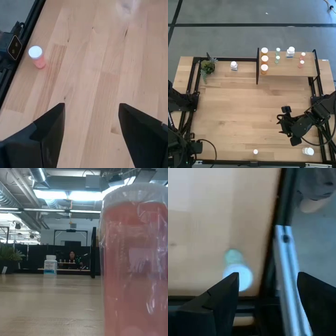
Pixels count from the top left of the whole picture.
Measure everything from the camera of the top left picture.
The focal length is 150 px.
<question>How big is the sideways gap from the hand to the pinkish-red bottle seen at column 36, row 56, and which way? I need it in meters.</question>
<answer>0.092 meters to the left</answer>
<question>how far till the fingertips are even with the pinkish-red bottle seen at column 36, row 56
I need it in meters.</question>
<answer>0.198 meters</answer>
